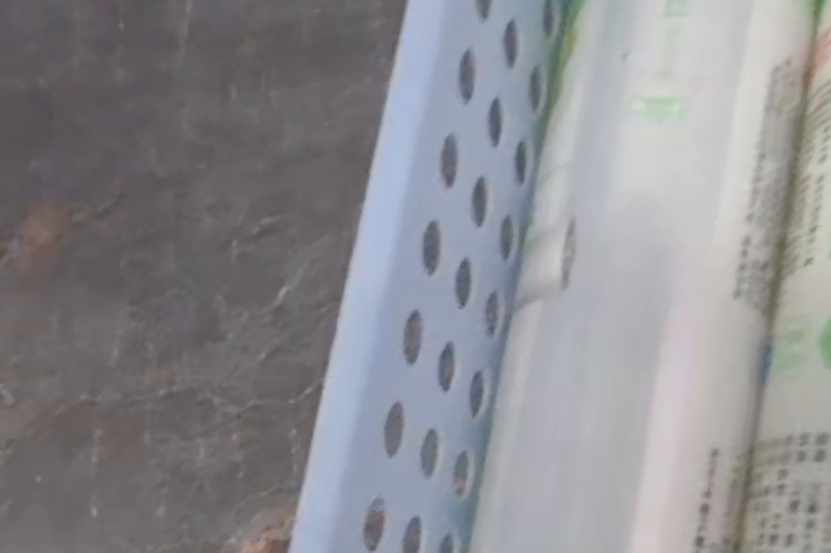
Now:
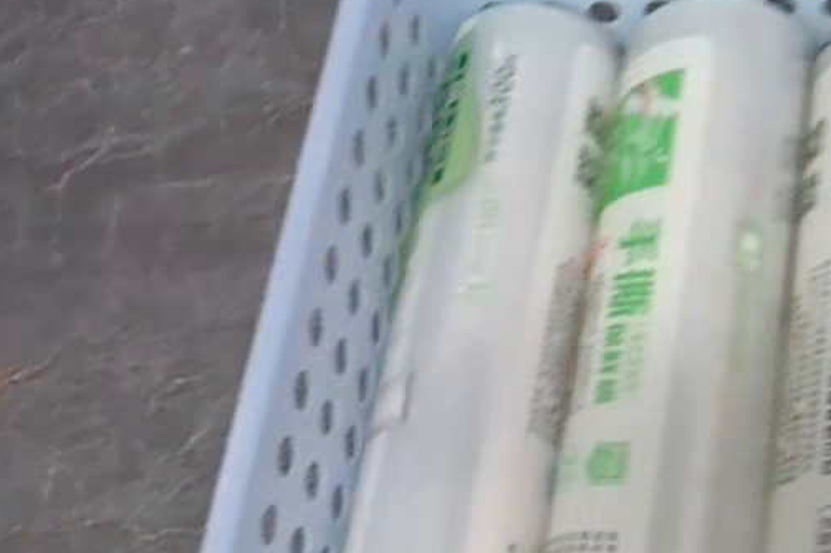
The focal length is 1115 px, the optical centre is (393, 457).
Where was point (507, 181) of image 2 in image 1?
out of view
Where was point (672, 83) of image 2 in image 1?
out of view
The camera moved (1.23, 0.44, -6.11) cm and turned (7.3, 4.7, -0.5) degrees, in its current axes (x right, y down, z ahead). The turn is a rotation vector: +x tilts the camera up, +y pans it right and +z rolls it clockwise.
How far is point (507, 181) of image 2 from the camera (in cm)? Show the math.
Match in image 1: out of view, so can't triangulate
Depth by eye ~ 27.7 cm
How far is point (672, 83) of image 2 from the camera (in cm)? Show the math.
Match in image 1: out of view, so can't triangulate
Depth by eye ~ 27.3 cm
